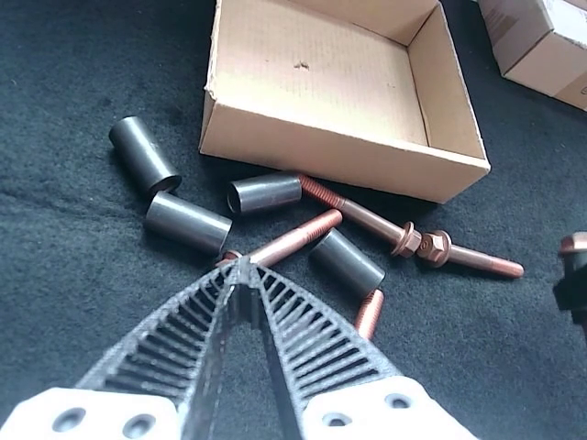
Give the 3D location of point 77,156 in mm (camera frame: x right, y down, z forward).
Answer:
(-91, -27, 174)

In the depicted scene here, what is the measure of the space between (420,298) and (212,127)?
131mm

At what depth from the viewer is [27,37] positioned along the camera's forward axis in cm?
19.1

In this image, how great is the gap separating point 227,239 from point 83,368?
7.3 centimetres

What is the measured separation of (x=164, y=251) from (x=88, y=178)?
44mm

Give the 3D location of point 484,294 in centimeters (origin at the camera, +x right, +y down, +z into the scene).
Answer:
(10.5, 4.1, 22.9)

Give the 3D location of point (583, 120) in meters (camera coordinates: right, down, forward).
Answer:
(0.265, -0.091, 0.378)

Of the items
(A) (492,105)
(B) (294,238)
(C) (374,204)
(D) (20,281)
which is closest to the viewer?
(D) (20,281)

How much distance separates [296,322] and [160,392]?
35 millimetres

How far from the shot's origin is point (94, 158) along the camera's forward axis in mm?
177

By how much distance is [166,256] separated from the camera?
169 mm

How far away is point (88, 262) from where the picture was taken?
157 millimetres

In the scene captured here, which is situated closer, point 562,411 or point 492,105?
point 562,411

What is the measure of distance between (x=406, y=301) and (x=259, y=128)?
11.1cm

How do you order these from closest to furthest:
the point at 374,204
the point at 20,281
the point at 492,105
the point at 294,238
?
the point at 20,281, the point at 294,238, the point at 374,204, the point at 492,105

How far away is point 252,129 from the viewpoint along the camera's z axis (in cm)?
18.1

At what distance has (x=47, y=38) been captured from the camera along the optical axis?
7.69 inches

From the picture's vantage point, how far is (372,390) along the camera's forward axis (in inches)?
3.09

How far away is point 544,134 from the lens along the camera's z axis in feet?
1.113

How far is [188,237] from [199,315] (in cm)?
6.9

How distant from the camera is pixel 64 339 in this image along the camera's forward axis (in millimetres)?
142

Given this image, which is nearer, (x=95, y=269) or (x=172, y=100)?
(x=95, y=269)
